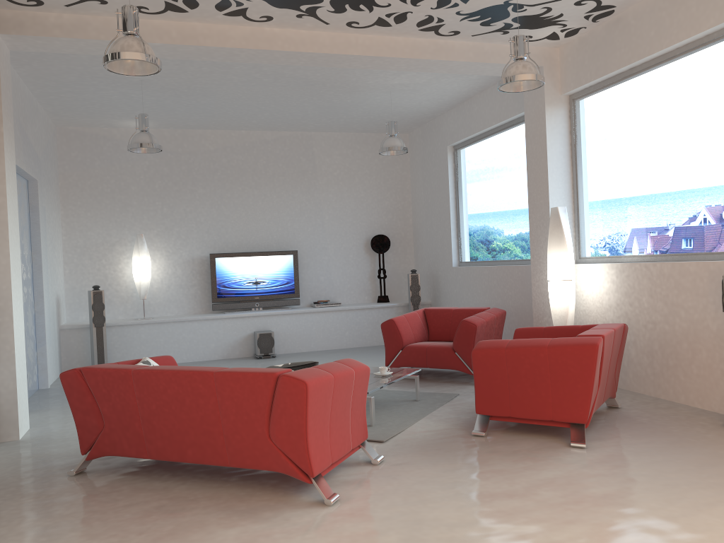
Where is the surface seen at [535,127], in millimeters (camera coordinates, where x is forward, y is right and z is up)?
(6804, 1883, 1561)

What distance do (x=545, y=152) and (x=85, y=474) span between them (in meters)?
5.23

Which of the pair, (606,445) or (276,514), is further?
(606,445)

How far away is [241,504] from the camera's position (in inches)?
137

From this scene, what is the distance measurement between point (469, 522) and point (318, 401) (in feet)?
3.31

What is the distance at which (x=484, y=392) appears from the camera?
468 centimetres

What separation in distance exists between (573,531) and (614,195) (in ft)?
13.2

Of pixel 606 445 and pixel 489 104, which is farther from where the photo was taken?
pixel 489 104

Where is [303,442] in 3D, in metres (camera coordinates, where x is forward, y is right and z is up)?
(3.42, -0.32, -0.93)

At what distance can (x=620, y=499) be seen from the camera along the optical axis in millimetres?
3310

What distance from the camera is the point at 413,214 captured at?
10.7m

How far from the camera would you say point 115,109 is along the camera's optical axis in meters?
8.33

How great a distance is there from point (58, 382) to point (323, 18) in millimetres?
5523

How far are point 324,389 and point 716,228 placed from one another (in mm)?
3561

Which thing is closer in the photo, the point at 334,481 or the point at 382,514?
the point at 382,514

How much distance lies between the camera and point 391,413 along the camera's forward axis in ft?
17.7

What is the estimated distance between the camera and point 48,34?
17.0 feet

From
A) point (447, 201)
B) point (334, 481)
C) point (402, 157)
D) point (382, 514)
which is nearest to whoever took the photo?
point (382, 514)

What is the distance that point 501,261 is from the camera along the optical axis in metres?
8.20

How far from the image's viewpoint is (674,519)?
304 centimetres

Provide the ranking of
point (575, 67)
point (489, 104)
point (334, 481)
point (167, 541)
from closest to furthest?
1. point (167, 541)
2. point (334, 481)
3. point (575, 67)
4. point (489, 104)

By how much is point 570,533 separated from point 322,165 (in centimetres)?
811

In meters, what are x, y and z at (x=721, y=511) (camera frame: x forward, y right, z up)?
(3.10, 1.78, -1.19)
